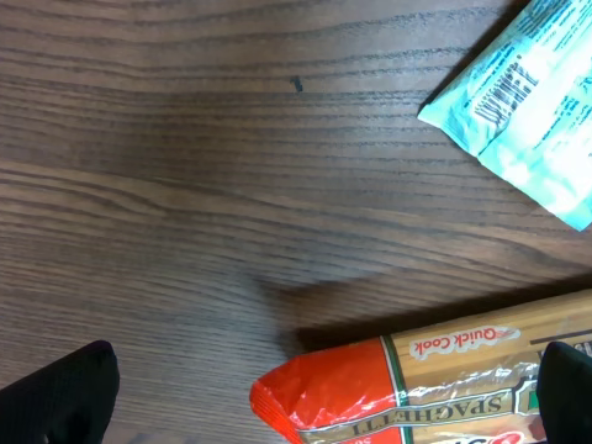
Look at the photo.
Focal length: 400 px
How much should the claw move across and up or down to aim at the crinkled wipes packet at 545,109 in meters? No need to be exact.
Right by 0.09 meters and up by 0.04 meters

how much further forward from the jaw tips to the crinkled wipes packet at 545,109
Measure in meters. No need to be exact.
0.09 meters

